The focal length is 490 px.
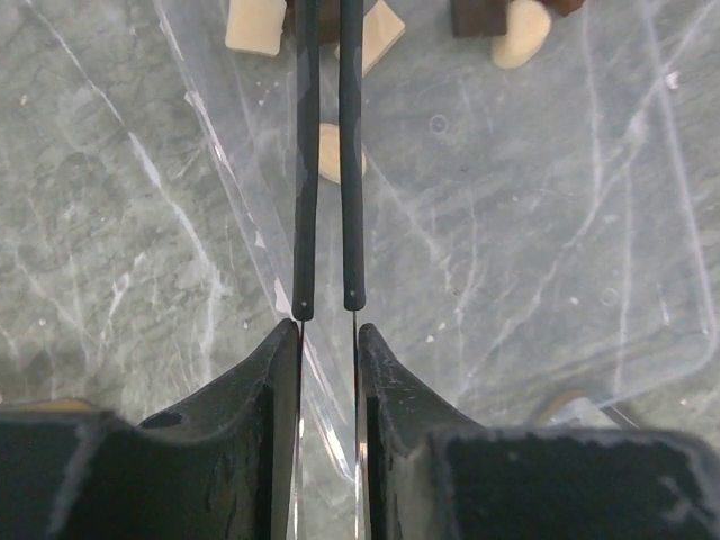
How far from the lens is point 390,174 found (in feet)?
0.92

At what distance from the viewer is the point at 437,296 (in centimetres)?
29.3

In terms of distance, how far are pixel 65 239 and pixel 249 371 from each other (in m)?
0.22

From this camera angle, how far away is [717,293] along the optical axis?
312 millimetres

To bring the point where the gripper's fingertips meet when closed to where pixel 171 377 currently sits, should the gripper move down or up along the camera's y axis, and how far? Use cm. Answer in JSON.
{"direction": "down", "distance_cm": 4.5}

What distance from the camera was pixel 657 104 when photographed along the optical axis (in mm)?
289

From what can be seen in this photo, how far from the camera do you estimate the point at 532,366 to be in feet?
1.01

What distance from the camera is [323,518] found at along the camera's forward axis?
31.0 centimetres

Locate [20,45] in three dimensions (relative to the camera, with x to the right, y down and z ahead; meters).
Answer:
(-0.177, -0.117, 0.248)

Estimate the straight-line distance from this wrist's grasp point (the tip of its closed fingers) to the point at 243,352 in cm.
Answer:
15.4

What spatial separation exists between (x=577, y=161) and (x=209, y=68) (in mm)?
216

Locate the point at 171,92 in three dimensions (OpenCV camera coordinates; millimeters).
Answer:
(-102, -96, 260)

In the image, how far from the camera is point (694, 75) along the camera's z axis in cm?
28.8

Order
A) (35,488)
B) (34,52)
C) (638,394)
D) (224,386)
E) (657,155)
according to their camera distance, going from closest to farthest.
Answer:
(35,488) < (224,386) < (34,52) < (657,155) < (638,394)

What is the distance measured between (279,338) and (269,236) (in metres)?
0.16

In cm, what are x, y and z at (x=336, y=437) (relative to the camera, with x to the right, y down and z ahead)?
(-1.5, 10.4, 30.1)

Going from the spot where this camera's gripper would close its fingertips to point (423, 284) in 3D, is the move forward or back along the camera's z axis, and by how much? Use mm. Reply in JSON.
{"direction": "forward", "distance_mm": 142}

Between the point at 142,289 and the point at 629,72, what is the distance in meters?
0.31

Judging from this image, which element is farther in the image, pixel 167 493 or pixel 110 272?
pixel 110 272

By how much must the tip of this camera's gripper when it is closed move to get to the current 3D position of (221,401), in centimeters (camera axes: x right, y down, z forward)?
(-1.5, 0.5, -6.5)

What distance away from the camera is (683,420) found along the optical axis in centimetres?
32.5

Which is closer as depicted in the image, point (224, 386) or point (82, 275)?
point (224, 386)

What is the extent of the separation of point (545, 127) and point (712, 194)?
4.61 inches

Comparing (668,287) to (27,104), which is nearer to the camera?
(27,104)

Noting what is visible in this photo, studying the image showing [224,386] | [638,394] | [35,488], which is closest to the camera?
[35,488]

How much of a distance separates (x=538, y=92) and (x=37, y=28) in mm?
273

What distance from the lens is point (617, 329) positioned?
1.014 ft
